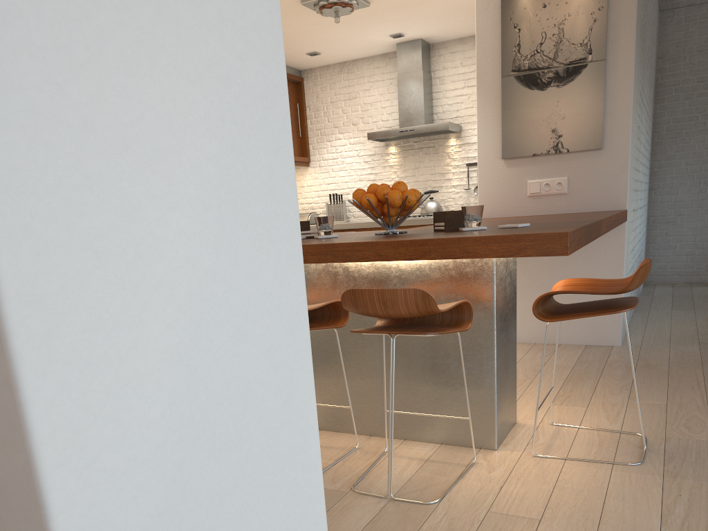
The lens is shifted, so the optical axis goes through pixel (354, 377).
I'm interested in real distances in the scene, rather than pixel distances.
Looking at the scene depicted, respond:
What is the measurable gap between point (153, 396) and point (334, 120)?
25.3 ft

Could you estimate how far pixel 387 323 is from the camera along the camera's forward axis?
2.43 meters

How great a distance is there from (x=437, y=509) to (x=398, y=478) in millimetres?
303

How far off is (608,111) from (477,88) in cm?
89

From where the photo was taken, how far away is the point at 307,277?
278 cm

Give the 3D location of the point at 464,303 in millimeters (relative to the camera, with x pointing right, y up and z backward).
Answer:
(414, 280, -2263)

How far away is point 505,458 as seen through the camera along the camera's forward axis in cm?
249

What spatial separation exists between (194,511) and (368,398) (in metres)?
2.13

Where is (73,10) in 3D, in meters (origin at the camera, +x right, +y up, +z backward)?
(-0.24, 0.31, -0.51)

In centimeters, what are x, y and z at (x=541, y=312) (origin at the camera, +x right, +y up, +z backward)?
(73, 25, -236)

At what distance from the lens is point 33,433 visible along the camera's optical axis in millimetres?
501

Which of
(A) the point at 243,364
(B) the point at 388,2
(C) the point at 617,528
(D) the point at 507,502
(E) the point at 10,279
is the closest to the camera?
(E) the point at 10,279

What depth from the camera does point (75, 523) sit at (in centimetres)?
54

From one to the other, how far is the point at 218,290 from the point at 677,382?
327cm

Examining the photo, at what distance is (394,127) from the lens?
23.9 feet

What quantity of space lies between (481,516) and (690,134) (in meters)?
6.24

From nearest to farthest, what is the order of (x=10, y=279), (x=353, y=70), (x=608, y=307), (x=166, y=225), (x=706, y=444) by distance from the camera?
(x=10, y=279) → (x=166, y=225) → (x=608, y=307) → (x=706, y=444) → (x=353, y=70)

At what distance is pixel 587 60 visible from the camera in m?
3.82

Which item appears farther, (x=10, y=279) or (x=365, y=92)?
(x=365, y=92)

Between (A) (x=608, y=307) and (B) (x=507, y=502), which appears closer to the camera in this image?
(B) (x=507, y=502)

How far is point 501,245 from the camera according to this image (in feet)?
6.37

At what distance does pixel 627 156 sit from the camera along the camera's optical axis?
3.88 m

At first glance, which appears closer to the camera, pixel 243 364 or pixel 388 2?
pixel 243 364
